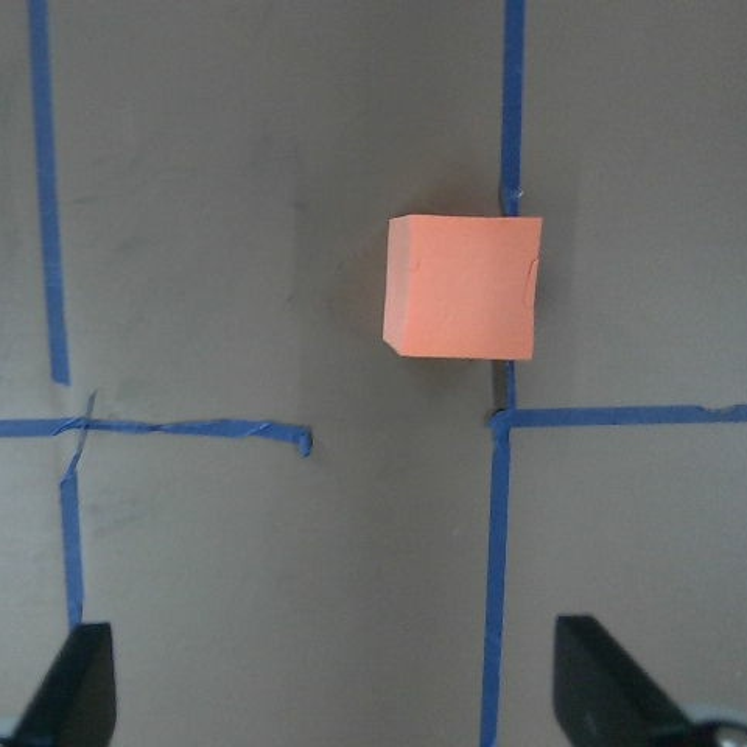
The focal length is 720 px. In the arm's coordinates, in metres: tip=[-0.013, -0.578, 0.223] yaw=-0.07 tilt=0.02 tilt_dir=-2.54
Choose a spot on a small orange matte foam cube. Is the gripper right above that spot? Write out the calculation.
Small orange matte foam cube: pixel (461, 273)
Spot straight below the gripper: (306, 433)
Error right in the image: about 0.068 m
Error up in the image: about 0.083 m
Image right, in the arm's axes = (cos(yaw), sin(yaw)) = (cos(-0.07), sin(-0.07)) = (0.998, -0.070)
Image up, in the arm's axes = (-sin(yaw), cos(yaw)) = (0.070, 0.998)
Move = error right * image right + error up * image up = 0.068 * (0.998, -0.070) + 0.083 * (0.070, 0.998) = (0.074, 0.078) m
Target = tip + move = (-0.013, -0.578) + (0.074, 0.078) = (0.061, -0.500) m
Length of the move = sqrt(0.074^2 + 0.078^2) = 0.108 m
Lined up (within 0.02 m)? 0.108 >= 0.02, so no
